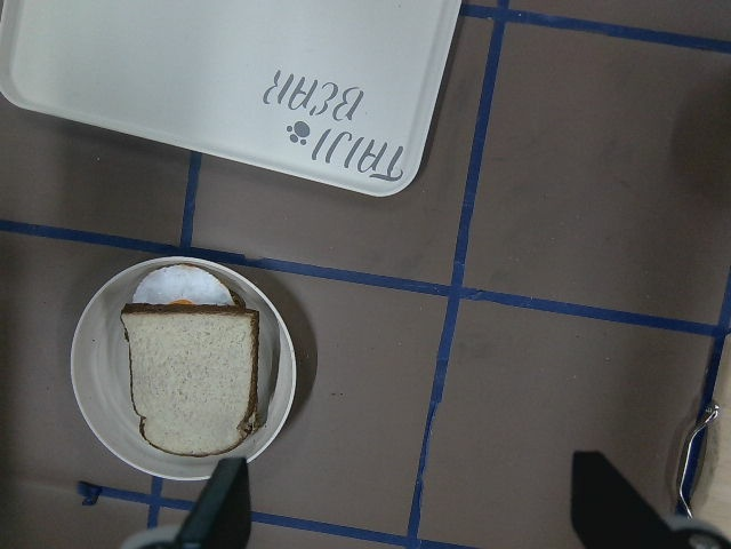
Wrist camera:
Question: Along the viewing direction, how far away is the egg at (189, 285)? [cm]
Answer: Approx. 46.2 centimeters

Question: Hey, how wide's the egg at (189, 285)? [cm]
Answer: Approx. 3.3 centimeters

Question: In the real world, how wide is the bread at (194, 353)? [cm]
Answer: Approx. 10.7 centimeters

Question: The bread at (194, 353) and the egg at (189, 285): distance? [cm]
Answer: Approx. 6.0 centimeters

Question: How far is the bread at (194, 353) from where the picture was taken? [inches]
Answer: Approx. 17.6 inches

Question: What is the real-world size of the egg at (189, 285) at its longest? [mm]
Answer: Approx. 73 millimeters

